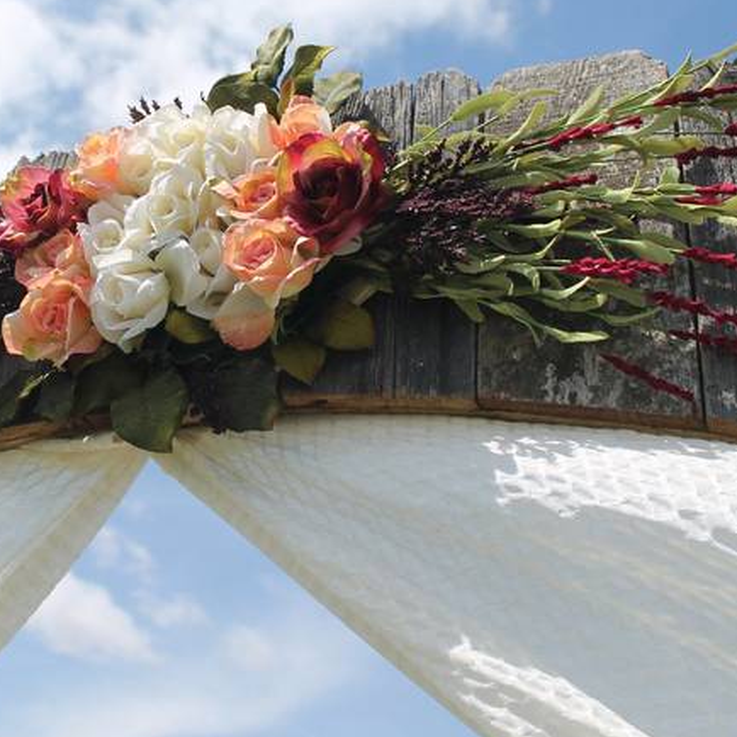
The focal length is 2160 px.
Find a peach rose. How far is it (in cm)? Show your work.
Pixel: (51, 321)
Endpoints: (7, 350), (85, 299)
Apparent span = √((85 − 7)² + (350 − 299)²) = 93 px
Physical span ≈ 6.6 cm
Distance = focal length × physical span / apparent span = 2160 × 6.6 / 93 = 153.3 cm
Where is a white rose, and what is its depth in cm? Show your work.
Pixel: (128, 298)
Endpoints: (123, 350), (133, 250)
Apparent span = √((133 − 123)² + (350 − 250)²) = 100 px
Physical span ≈ 7.0 cm
Distance = focal length × physical span / apparent span = 2160 × 7.0 / 100 = 151.2 cm
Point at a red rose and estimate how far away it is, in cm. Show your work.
Pixel: (331, 184)
Endpoints: (320, 250), (350, 124)
Apparent span = √((350 − 320)² + (250 − 124)²) = 130 px
Physical span ≈ 8.8 cm
Distance = focal length × physical span / apparent span = 2160 × 8.8 / 130 = 146.2 cm
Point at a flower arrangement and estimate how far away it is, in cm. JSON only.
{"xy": [275, 252], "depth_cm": 145.3}
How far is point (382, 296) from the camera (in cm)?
152.1
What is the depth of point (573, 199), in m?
1.49
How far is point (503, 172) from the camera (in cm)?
152.1
